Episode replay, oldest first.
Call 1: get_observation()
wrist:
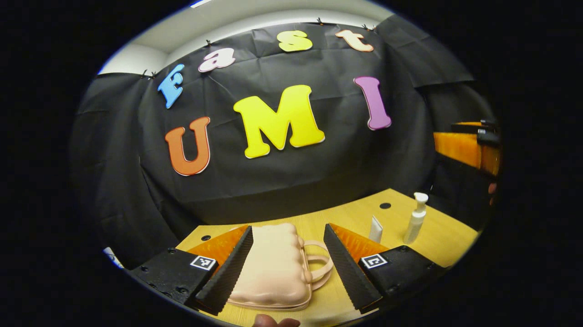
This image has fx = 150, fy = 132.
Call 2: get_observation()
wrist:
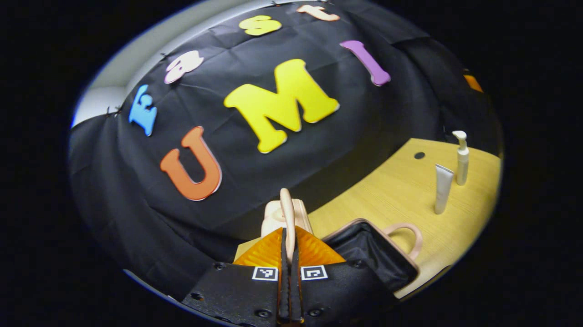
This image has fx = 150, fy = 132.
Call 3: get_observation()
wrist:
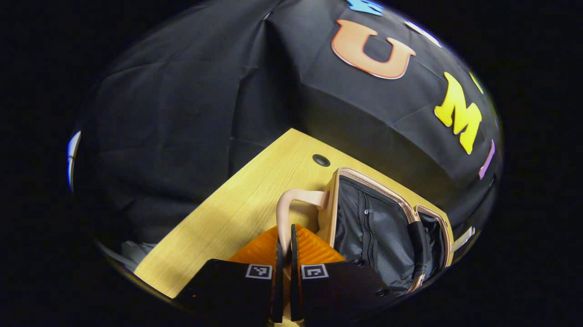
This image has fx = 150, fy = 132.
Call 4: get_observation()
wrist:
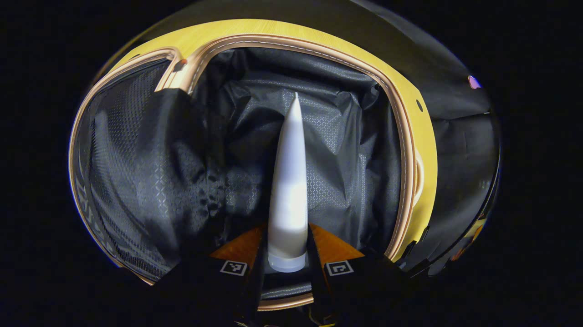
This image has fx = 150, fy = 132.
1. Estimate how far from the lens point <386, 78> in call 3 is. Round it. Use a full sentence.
The image puts point <386, 78> in call 3 at a depth of 27 cm.
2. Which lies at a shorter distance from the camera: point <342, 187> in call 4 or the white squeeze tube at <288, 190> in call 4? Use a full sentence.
The nearer to the camera, of point <342, 187> in call 4 and the white squeeze tube at <288, 190> in call 4, is the white squeeze tube at <288, 190> in call 4.
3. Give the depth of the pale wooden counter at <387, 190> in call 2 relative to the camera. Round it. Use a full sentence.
Along the camera's viewing axis, the pale wooden counter at <387, 190> in call 2 is 37 cm out.
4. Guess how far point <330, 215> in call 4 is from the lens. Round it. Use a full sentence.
The distance from the camera to point <330, 215> in call 4 is 17 cm.
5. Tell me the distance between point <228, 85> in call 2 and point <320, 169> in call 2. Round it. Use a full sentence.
A straight line from point <228, 85> in call 2 to point <320, 169> in call 2 would be 43 cm long.
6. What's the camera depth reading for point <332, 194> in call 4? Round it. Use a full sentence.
Seen from the camera, point <332, 194> in call 4 lies at a depth of 17 cm.
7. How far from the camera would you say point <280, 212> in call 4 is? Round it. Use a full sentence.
From the lens, point <280, 212> in call 4 is about 10 cm away.
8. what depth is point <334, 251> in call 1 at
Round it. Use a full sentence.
The depth of point <334, 251> in call 1 is 10 cm.
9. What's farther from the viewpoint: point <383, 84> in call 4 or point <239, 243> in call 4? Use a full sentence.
Given point <383, 84> in call 4 and point <239, 243> in call 4, the farther one from the lens is point <383, 84> in call 4.
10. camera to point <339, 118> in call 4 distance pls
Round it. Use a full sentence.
Point <339, 118> in call 4 lies at roughly 17 cm from the camera.
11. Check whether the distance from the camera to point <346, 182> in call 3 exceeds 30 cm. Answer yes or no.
no
